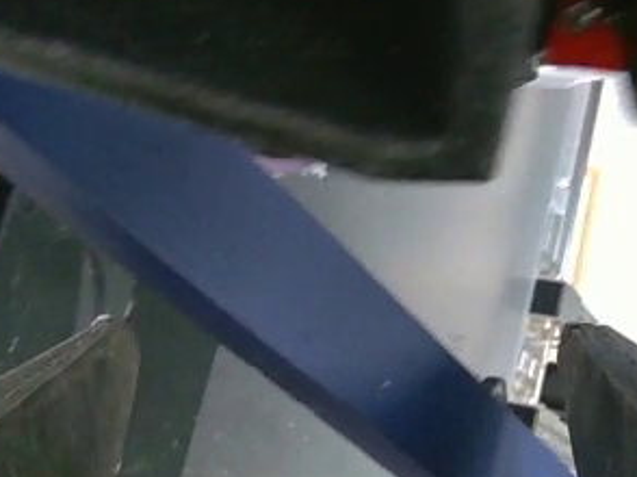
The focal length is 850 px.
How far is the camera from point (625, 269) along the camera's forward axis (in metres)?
2.172

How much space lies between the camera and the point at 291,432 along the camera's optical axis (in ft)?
1.422

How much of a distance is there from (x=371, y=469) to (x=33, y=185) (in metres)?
0.448

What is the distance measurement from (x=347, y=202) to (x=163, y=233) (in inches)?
14.25

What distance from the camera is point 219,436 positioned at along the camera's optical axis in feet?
1.263

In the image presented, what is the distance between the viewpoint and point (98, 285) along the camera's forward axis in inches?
12.63

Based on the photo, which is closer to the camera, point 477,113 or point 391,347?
point 477,113

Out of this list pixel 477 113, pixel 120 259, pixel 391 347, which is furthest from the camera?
pixel 391 347

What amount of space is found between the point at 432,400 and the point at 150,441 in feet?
0.790

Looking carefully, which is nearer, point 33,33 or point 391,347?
point 33,33

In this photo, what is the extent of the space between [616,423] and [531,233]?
1.996ft

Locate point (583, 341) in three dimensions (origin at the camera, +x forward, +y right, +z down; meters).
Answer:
(0.133, 0.042, 0.016)

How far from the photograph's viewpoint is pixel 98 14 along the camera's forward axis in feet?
0.197

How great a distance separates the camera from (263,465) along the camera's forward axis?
414mm

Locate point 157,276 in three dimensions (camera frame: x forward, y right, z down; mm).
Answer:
(98, -18, 4)

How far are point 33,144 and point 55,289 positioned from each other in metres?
0.231

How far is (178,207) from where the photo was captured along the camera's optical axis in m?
0.097

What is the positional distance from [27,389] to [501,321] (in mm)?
587

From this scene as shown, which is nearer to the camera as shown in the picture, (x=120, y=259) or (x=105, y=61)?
(x=105, y=61)

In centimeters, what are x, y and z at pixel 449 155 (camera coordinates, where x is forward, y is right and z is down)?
(5.2, 0.8, -0.5)

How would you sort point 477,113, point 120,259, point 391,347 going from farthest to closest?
1. point 391,347
2. point 120,259
3. point 477,113

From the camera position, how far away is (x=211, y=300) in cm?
9.9

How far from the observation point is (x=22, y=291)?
11.61 inches
